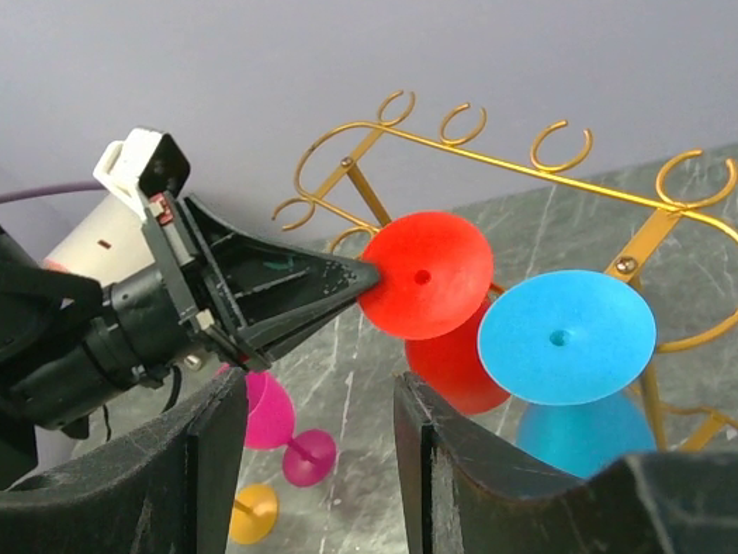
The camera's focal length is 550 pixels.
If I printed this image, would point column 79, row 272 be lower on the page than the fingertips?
no

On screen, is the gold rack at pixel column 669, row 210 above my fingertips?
yes

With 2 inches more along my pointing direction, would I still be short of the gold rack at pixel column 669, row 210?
yes

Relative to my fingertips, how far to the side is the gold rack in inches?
right: 6.4

